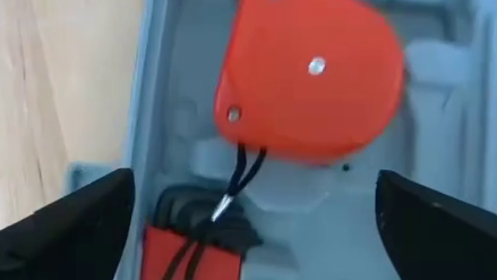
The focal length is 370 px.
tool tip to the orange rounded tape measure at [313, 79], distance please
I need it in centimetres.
3.7 cm
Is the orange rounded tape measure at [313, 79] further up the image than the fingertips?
yes
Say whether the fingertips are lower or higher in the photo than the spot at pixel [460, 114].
lower
